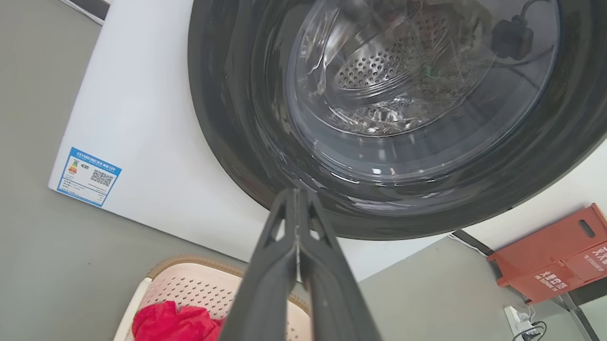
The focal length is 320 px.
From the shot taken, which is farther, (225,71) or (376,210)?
(376,210)

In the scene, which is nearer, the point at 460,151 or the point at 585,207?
the point at 460,151

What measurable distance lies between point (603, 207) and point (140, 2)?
1.628 meters

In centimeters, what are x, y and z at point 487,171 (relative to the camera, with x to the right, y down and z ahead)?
(24.9, 0.2, 43.0)

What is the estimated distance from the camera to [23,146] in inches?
19.63

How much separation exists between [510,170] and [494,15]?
0.659 feet

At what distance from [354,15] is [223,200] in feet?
1.029

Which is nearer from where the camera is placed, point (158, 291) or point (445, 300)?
point (158, 291)

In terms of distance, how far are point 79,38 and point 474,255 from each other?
154.2 cm

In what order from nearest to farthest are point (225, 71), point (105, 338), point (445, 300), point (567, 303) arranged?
point (225, 71) → point (105, 338) → point (445, 300) → point (567, 303)

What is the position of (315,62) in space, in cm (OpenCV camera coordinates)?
(1.2, -12.2, 34.9)

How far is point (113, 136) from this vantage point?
398mm

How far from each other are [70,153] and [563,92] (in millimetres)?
618

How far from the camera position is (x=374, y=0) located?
312mm

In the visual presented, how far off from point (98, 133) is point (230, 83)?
0.206m

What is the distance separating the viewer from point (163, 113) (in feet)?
1.226

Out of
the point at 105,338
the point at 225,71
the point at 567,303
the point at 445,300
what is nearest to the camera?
the point at 225,71

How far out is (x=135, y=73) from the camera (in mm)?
339

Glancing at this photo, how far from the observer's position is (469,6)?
1.064ft

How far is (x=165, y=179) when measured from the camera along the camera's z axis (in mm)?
448

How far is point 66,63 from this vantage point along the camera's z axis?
2.086 ft

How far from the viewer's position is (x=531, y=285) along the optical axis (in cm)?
130.6

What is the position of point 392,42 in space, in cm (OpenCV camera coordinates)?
(10.0, -14.6, 35.4)
